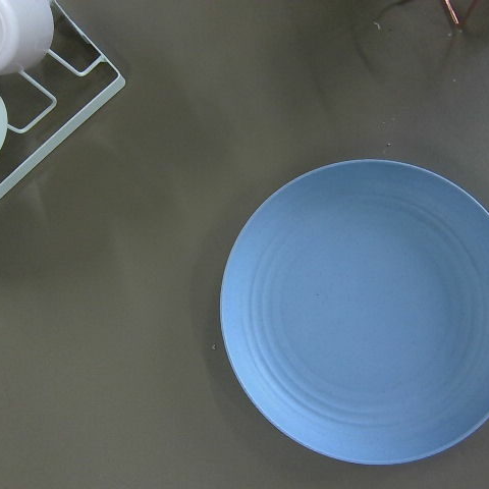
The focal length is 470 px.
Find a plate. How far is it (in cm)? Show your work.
Pixel: (375, 310)
Edge pixels: (374, 160), (374, 464)
Span in the image = 464 - 160 = 304 px
Real span ~ 22.7 cm
Distance = focal length * real span / span in the image = 470 * 22.7 / 304 = 35.1 cm
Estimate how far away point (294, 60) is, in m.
0.413
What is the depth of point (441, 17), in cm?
40.6
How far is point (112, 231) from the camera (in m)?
0.409
